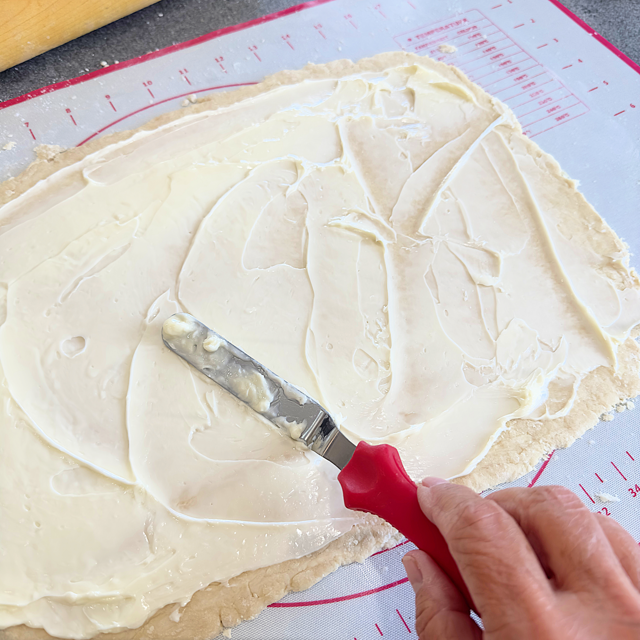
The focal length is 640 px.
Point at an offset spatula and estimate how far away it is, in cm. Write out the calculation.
Pixel: (318, 433)
Edges: (172, 315), (474, 607)
Size in the image = √((474 − 172)² + (607 − 315)²) = 420 px
True size ≈ 19.6 cm
Distance = focal length × true size / size in the image = 640 × 19.6 / 420 = 29.9 cm
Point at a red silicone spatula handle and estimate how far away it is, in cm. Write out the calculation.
Pixel: (395, 502)
Edges: (353, 452), (475, 608)
Size in the image = √((475 − 353)² + (608 − 452)²) = 198 px
True size ≈ 8.2 cm
Distance = focal length × true size / size in the image = 640 × 8.2 / 198 = 26.5 cm
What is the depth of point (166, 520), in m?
0.29
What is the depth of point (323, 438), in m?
0.30
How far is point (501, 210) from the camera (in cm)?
38.8
